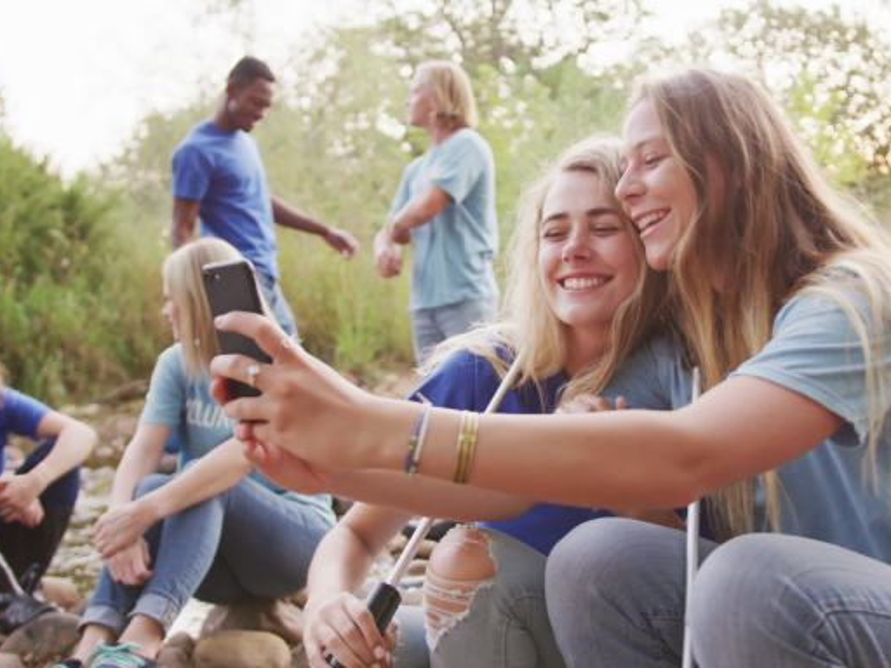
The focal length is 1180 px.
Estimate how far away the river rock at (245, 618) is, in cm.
324.8
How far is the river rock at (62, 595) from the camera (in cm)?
388.9
